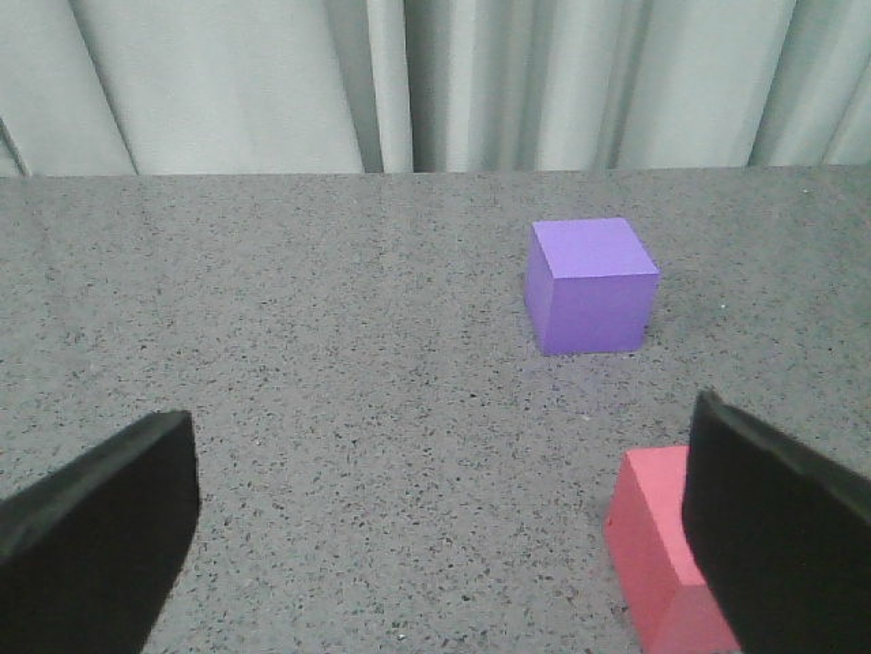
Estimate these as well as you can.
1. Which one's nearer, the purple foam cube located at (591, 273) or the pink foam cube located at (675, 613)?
the pink foam cube
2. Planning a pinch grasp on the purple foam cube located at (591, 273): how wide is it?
86 mm
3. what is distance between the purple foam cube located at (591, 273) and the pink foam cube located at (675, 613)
185 mm
